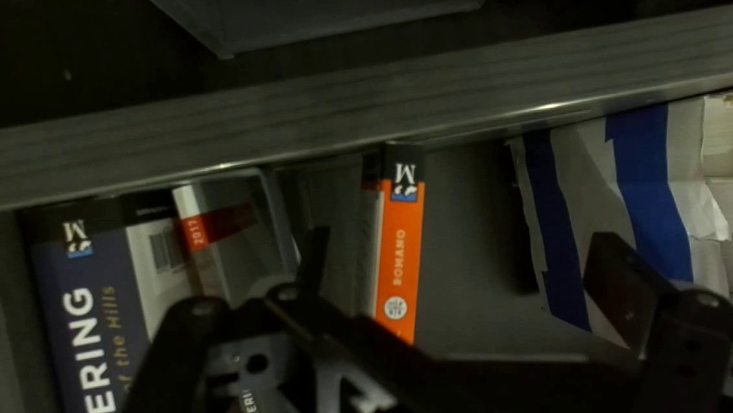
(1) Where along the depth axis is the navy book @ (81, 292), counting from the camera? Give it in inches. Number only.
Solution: 6.7
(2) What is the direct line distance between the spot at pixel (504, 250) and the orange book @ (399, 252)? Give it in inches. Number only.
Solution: 15.2
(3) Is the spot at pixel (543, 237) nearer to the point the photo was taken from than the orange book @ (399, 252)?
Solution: No.
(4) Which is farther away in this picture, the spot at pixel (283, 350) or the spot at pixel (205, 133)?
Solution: spot at pixel (205, 133)
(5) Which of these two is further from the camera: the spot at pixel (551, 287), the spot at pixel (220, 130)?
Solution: spot at pixel (551, 287)
